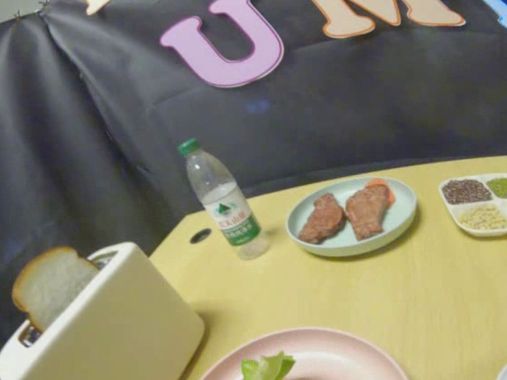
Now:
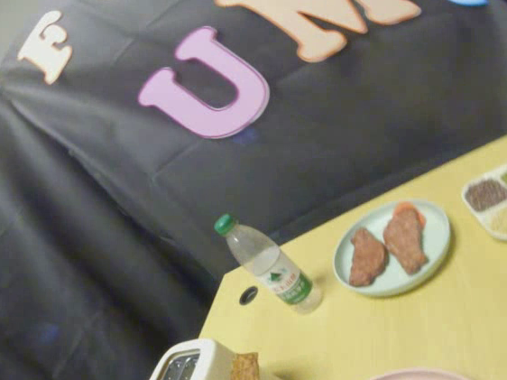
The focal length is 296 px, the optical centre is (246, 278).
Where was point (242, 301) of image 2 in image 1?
[192, 240]
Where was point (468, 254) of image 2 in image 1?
[428, 237]
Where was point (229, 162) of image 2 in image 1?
[225, 110]
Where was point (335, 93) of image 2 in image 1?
[351, 70]
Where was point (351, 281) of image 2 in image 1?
[300, 235]
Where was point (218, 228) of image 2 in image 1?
[181, 149]
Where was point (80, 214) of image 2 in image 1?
[68, 130]
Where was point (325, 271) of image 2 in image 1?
[279, 224]
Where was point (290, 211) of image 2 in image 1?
[267, 169]
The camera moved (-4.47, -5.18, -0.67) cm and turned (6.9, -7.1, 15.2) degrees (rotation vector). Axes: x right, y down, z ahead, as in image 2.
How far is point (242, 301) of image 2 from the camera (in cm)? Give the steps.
In image 1: (192, 240)
Lens distortion: too large to triangulate
Depth ~ 68.5 cm
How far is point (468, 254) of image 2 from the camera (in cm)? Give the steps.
In image 1: (428, 237)
Lens distortion: too large to triangulate
Depth ~ 32.7 cm
